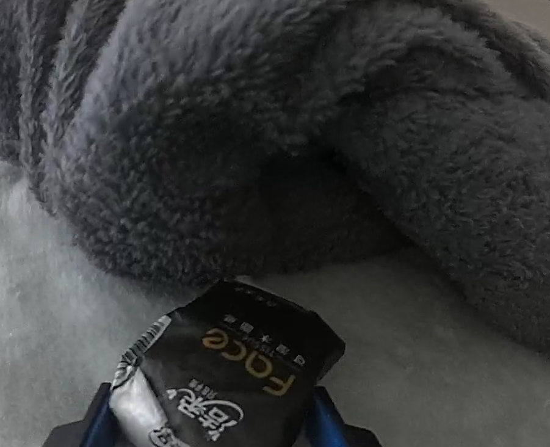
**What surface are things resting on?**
A pale grey, soft fabric surface

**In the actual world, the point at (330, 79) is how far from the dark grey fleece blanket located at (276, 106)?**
16 mm

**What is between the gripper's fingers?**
A black tissue packet with gold and white lettering is between the gripper's fingers.

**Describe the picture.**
A gripper with blue-sided fingers is at a black packet labelled "Face", in front of a bunched-up dark grey fleece on a pale fabric surface.

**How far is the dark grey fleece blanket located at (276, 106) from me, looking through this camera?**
95 mm

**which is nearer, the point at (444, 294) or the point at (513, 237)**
the point at (513, 237)

